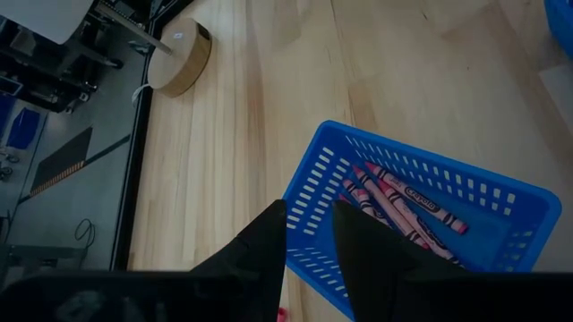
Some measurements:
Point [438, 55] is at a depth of 25.4 cm.
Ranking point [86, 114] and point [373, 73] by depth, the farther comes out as point [86, 114].
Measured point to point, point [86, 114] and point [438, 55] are 407.0 cm apart.
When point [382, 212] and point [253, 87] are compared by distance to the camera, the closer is point [382, 212].
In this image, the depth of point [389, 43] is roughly 28.7 cm.
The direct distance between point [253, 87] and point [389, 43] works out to 18.2 cm.
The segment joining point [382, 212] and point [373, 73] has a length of 14.0 cm.
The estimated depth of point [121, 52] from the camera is 332.3 cm.
